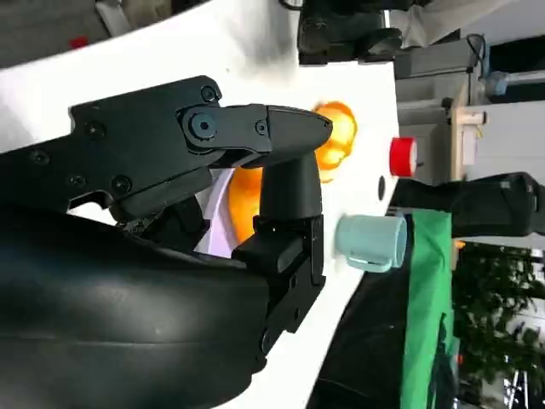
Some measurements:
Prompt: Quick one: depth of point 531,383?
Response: 127.2 inches

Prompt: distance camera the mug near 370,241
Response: 19.5 inches

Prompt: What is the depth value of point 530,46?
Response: 77.0 inches

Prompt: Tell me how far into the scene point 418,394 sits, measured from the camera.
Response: 31.7 inches

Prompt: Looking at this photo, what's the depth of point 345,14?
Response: 10.4 inches

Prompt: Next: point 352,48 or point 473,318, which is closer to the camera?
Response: point 352,48

